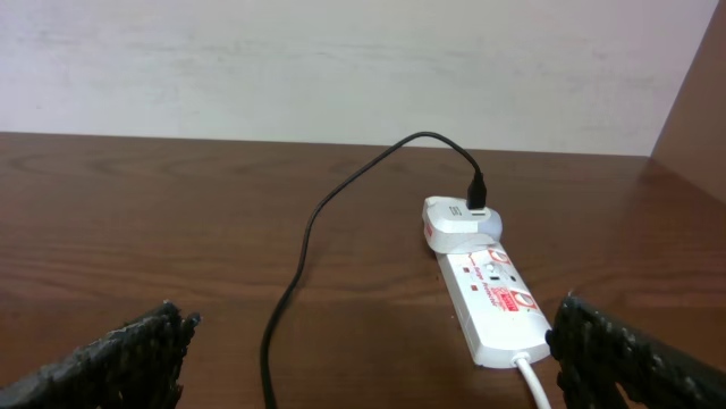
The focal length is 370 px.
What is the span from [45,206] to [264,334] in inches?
13.12

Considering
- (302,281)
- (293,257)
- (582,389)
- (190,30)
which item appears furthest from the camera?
(190,30)

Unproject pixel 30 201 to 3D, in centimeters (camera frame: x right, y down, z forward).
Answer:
(-38.5, -0.1, 42.6)

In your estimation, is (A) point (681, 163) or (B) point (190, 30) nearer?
(B) point (190, 30)

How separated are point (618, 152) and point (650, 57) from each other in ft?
0.522

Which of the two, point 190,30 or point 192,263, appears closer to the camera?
point 192,263

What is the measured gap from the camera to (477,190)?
34.4 cm

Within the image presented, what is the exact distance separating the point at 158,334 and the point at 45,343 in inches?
10.80

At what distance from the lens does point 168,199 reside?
0.445m

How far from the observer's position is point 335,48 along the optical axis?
0.538 metres

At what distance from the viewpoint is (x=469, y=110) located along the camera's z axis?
59.6cm

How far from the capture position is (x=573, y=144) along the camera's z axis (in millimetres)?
635

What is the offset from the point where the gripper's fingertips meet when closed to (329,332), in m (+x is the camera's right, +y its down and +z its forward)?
(-0.024, 0.068, 0.197)

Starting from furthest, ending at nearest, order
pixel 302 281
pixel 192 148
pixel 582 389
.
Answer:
pixel 192 148, pixel 302 281, pixel 582 389

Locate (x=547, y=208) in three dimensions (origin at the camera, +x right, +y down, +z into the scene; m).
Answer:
(0.240, 0.008, 0.469)

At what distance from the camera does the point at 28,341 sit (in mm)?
271

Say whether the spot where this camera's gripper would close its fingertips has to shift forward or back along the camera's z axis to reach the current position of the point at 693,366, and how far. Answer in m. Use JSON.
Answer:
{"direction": "back", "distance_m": 0.034}

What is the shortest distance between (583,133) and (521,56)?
7.32 inches

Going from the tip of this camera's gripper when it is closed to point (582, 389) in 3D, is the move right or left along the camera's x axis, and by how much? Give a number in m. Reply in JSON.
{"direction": "right", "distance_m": 0.051}

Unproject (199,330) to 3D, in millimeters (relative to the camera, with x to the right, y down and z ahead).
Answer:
(-126, 100, 287)

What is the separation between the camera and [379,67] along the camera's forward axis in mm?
555

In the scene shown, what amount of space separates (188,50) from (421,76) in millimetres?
345

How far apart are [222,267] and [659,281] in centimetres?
43.0

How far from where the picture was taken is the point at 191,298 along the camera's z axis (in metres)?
0.315

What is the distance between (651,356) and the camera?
0.211 ft

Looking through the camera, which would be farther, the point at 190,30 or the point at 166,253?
the point at 190,30

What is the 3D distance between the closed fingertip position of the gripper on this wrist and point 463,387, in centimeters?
20.1
